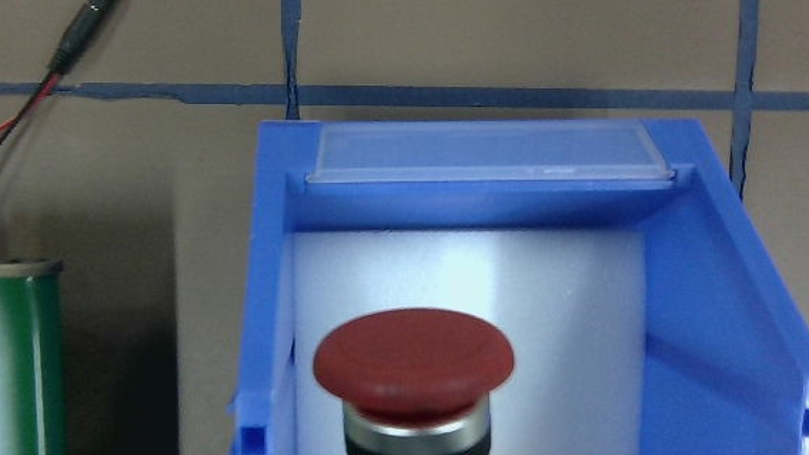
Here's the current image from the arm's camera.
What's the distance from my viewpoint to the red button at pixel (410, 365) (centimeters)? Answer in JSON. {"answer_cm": 13.2}
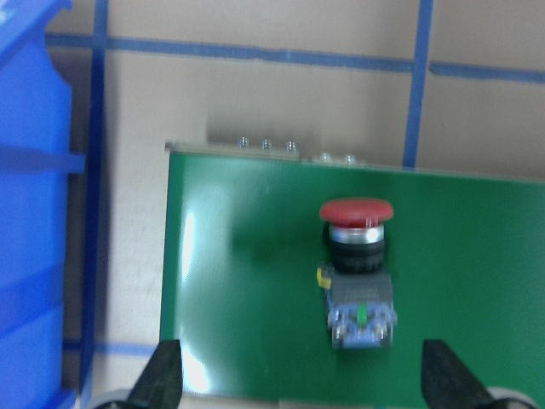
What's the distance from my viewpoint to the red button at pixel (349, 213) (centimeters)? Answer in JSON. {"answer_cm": 22.8}
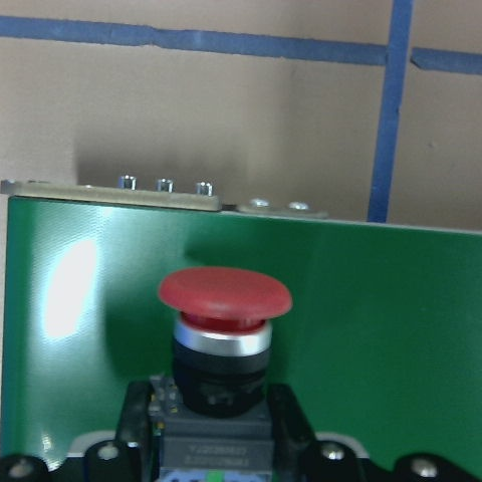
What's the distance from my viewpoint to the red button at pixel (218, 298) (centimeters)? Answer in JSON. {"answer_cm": 13.4}
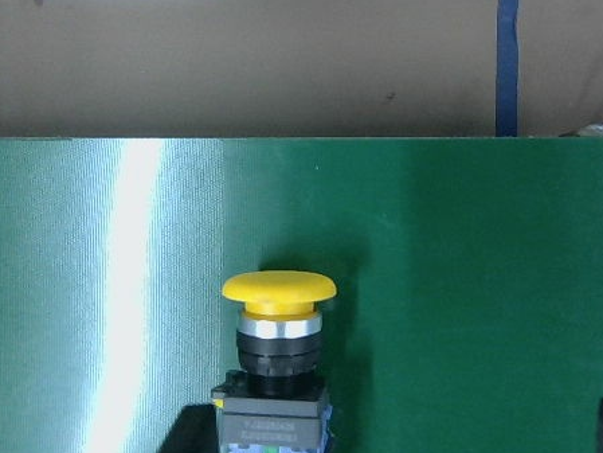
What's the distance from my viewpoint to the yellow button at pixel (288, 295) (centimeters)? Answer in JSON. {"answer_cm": 20.9}
